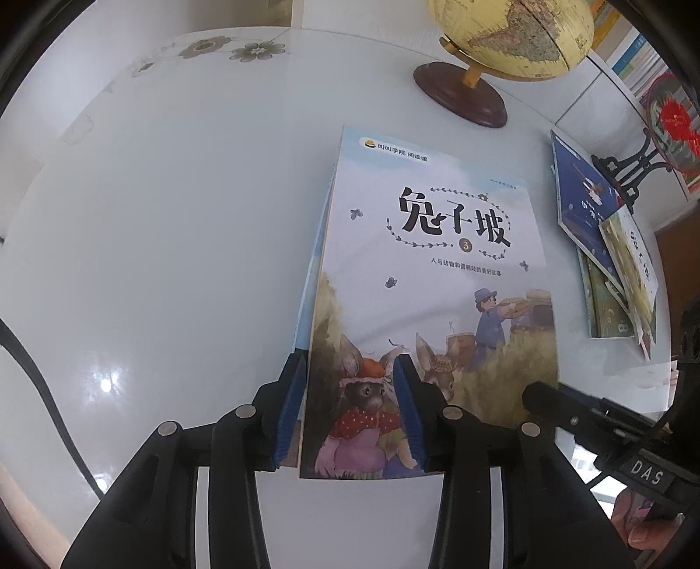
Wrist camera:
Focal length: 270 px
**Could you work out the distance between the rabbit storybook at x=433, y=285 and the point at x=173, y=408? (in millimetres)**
approx. 174 millimetres

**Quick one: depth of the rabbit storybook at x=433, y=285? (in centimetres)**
approx. 14.6 centimetres

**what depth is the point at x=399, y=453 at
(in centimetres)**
approx. 11.5 centimetres

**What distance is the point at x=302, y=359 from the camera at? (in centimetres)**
approx. 11.5 centimetres

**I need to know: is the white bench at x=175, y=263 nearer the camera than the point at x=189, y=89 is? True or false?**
true

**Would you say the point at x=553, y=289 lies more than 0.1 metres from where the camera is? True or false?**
true

